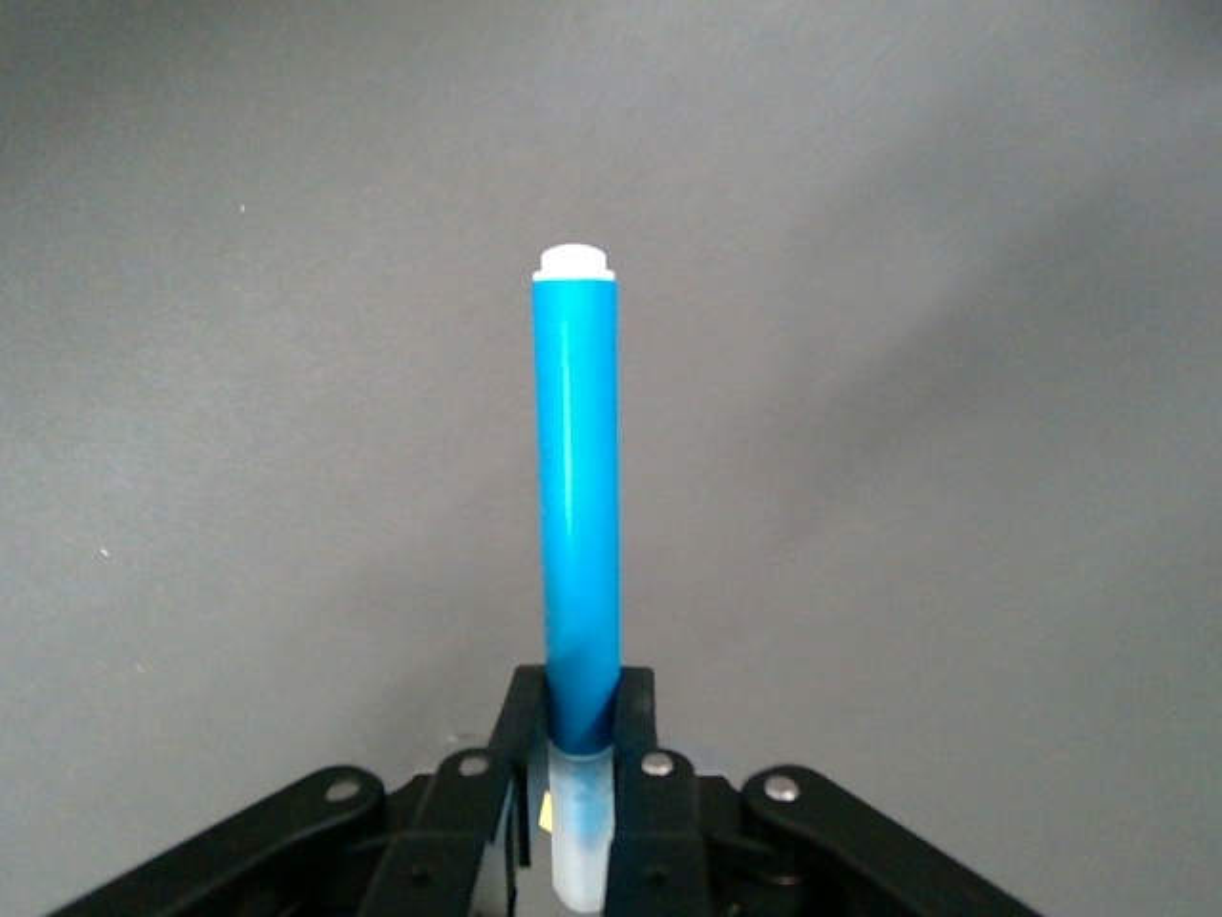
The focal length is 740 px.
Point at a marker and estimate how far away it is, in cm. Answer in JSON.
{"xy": [575, 285], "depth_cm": 12.8}
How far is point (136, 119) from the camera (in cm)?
29.0
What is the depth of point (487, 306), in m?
0.316
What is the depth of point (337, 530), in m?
0.333
